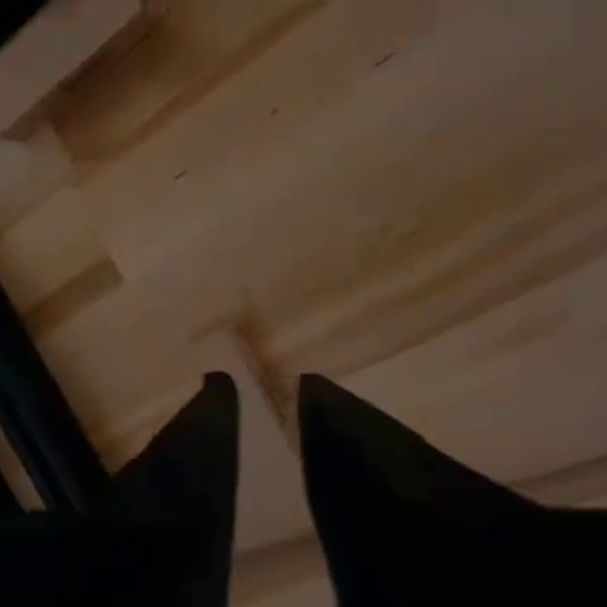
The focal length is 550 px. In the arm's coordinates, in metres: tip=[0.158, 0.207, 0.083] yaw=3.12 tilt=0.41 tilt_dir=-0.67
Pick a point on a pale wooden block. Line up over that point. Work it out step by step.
Pale wooden block: pixel (41, 49)
Where the gripper would land: (335, 338)
Gap right in the picture ≈ -0.102 m
Gap up in the picture ≈ 0.103 m
Picture right, in the arm's axes = (cos(yaw), sin(yaw)) = (cos(3.12), sin(3.12)) = (-1.000, 0.022)
Picture up, in the arm's axes = (-sin(yaw), cos(yaw)) = (-0.022, -1.000)
Move = gap right × picture right + gap up × picture up = -0.102 × (-1.000, 0.022) + 0.103 × (-0.022, -1.000) = (0.100, -0.105) m
Goal = tip + move = (0.158, 0.207) + (0.100, -0.105) = (0.258, 0.102) m
Length of the move = √(0.100² + (-0.105)²) = 0.145 m
Already lined up (within 0.02 m)? 0.145 ≥ 0.02, so no
